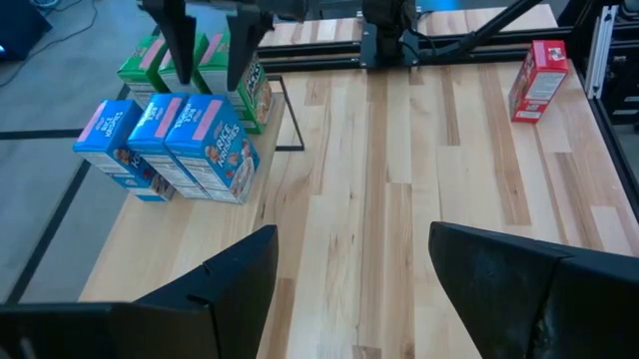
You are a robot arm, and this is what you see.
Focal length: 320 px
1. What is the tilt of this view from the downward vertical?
about 33 degrees
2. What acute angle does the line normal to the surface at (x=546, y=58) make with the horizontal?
about 87 degrees
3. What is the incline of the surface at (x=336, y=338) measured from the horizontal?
about 0 degrees
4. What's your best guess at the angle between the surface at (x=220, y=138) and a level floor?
about 88 degrees
